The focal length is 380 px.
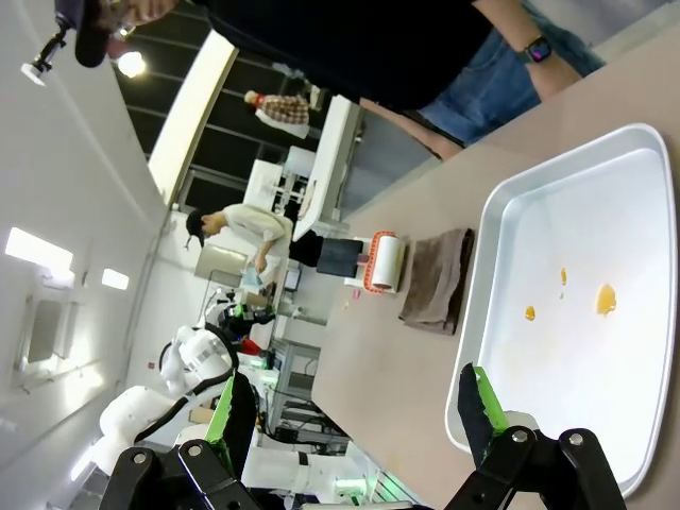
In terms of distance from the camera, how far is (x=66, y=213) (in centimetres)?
242.2

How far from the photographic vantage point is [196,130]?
5322 mm

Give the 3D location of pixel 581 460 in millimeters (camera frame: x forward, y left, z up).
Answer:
(76, -61, -50)

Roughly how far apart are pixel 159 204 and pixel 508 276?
5359 mm

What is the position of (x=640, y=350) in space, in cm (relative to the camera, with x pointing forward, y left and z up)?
(26.5, -26.7, -7.8)

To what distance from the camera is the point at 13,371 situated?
1.897 m

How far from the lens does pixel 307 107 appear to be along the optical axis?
14.109 ft

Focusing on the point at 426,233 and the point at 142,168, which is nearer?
the point at 426,233

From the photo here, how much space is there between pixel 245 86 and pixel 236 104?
1.177ft

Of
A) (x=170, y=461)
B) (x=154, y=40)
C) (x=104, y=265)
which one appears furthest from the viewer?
(x=154, y=40)

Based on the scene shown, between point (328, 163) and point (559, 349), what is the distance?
5.898ft

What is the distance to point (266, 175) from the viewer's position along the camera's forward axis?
519.7 centimetres

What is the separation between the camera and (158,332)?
5.236 m

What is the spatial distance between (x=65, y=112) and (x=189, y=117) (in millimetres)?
3489

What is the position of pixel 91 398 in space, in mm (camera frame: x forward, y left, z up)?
(3495, 2737, -1506)

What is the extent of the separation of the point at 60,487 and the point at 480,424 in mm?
4278

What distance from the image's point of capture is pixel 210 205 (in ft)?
18.623

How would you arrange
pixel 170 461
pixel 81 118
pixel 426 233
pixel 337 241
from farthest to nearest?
pixel 81 118 → pixel 337 241 → pixel 426 233 → pixel 170 461

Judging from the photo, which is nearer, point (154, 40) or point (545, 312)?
point (545, 312)

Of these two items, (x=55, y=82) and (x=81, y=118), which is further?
(x=81, y=118)

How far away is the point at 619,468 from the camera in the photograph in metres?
0.240

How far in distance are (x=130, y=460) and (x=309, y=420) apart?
2622mm

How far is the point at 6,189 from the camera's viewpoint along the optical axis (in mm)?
1584
